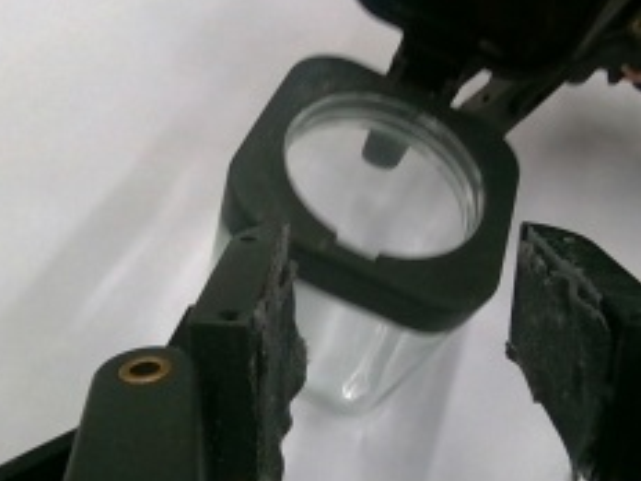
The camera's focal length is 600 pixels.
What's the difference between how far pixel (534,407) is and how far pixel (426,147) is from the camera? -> 41 millimeters.
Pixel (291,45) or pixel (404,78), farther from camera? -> Pixel (291,45).
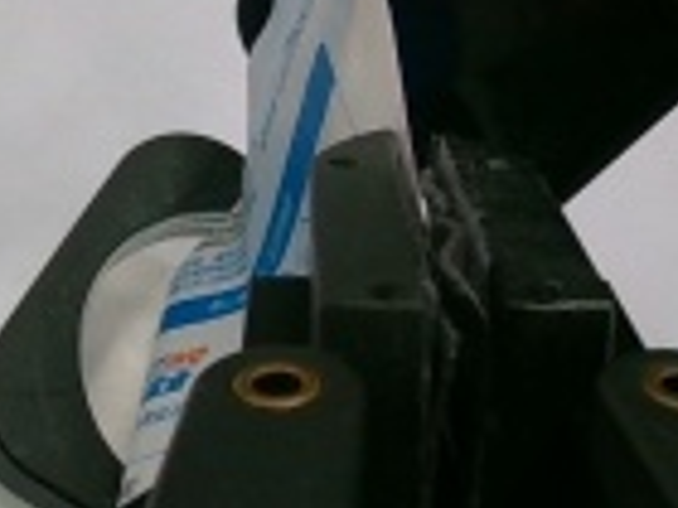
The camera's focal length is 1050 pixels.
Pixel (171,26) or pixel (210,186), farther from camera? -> Pixel (171,26).
